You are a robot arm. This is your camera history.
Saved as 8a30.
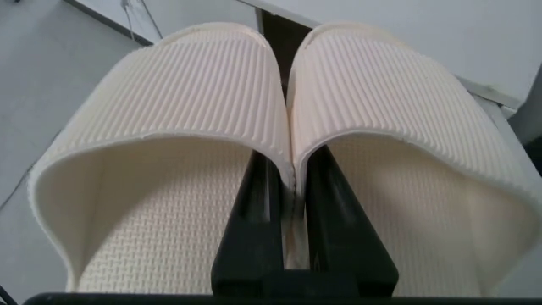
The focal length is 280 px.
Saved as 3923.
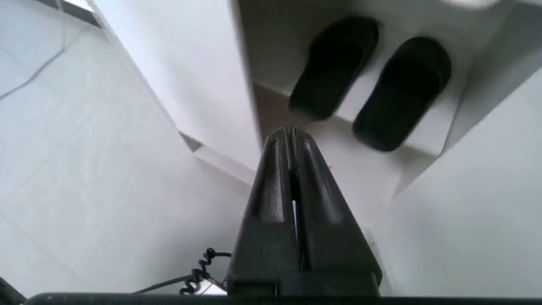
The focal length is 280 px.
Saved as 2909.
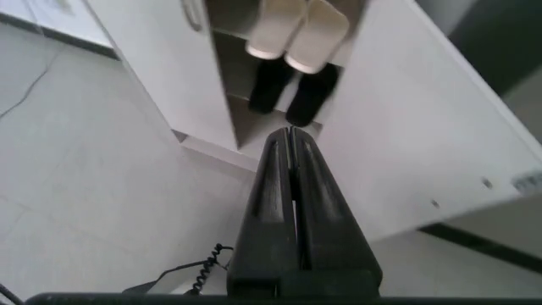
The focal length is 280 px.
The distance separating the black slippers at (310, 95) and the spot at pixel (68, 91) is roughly 106.7 centimeters.
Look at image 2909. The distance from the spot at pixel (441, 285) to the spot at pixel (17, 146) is 158.8 centimeters.
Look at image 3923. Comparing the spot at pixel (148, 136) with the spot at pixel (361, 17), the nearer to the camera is the spot at pixel (361, 17).
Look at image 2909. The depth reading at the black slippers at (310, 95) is 64.9 centimeters.
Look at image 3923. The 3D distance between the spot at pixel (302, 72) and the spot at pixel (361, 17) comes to 12.6 centimeters.
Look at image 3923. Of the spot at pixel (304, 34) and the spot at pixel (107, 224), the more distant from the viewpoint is the spot at pixel (107, 224).
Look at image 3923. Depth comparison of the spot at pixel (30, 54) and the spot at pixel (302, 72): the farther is the spot at pixel (30, 54).
